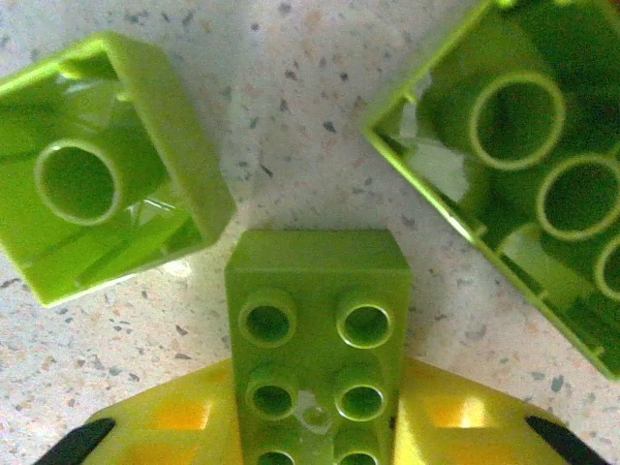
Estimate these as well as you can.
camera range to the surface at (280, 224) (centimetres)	8.0
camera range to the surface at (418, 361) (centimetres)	8.6
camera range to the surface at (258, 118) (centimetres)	7.3
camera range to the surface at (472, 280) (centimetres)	8.5
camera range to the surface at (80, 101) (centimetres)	7.1
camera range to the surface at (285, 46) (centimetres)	6.8
